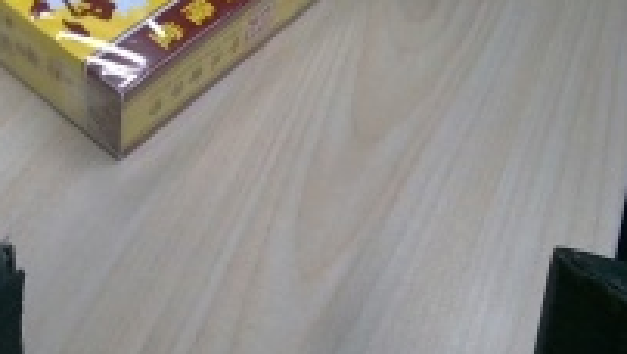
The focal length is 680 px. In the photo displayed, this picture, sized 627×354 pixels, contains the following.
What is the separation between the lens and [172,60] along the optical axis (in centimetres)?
14.9

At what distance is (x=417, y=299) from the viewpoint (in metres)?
0.156

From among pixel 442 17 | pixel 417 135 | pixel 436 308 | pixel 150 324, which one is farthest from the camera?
pixel 442 17

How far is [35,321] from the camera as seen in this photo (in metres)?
0.129

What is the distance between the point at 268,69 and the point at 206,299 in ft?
0.229

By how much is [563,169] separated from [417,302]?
63mm

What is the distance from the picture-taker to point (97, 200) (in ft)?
0.488

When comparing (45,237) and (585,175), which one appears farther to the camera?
(585,175)

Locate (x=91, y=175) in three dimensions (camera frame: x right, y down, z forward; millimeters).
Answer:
(-51, 0, 152)

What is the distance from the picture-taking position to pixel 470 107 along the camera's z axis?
0.195 metres

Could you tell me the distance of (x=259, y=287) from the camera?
14.8 centimetres

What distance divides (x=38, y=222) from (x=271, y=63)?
0.077 meters

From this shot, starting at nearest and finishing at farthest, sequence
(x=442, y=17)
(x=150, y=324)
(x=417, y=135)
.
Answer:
1. (x=150, y=324)
2. (x=417, y=135)
3. (x=442, y=17)

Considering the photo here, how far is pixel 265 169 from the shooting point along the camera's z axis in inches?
6.52

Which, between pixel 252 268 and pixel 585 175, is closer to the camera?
pixel 252 268

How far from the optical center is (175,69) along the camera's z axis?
15.2cm

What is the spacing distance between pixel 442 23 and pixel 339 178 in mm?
70

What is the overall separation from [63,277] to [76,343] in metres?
0.015

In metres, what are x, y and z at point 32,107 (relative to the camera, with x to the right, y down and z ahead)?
(-0.068, -0.017, 0.158)

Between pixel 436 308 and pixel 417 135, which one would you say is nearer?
pixel 436 308

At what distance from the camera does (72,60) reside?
5.58 inches

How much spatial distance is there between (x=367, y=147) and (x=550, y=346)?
92mm

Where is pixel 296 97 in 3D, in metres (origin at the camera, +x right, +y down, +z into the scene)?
(-0.005, -0.020, 0.181)
